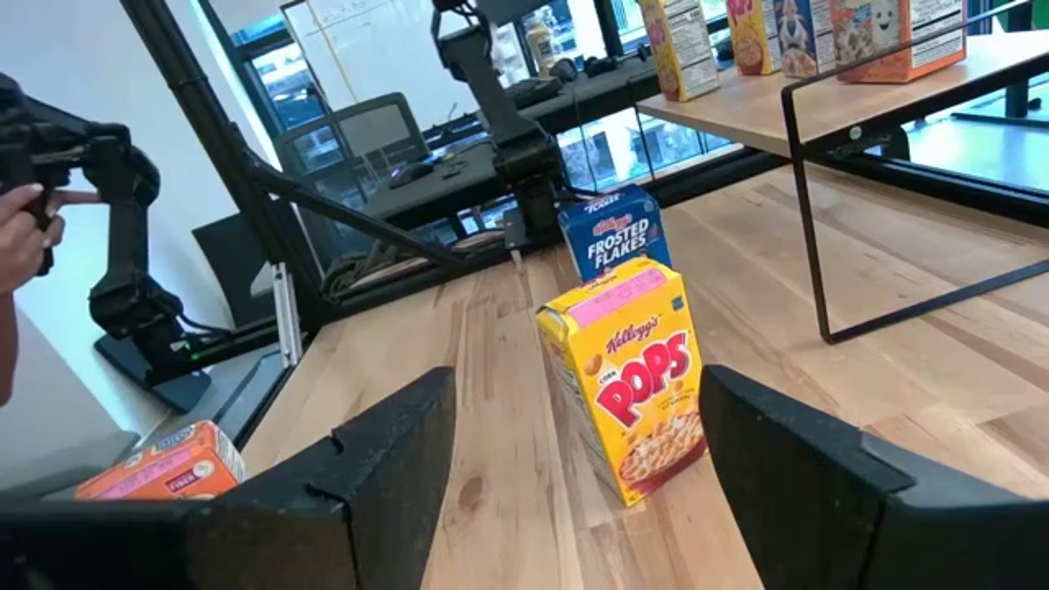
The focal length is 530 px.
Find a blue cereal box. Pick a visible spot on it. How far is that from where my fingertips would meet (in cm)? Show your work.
Where the fingertips would meet: pixel (586, 387), depth ≈ 10.9 cm
Blue cereal box: pixel (610, 226), depth ≈ 41.7 cm
Ahead = object depth - fingertip depth = 41.7 - 10.9 = 30.8 cm
Right of the fingertips ≈ 4.9 cm
Down from the fingertips ≈ -7.3 cm
Distance = sqrt(ahead^2 + right^2 + down^2) = sqrt(30.8^2 + 4.9^2 + (-7.3)^2) = 32.0 cm
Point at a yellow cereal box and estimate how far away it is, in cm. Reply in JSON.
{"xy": [617, 333], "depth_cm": 27.2}
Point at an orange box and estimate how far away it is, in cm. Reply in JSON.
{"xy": [187, 467], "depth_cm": 27.8}
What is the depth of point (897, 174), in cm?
56.0
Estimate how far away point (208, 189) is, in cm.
333.2
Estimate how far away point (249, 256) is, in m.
3.300
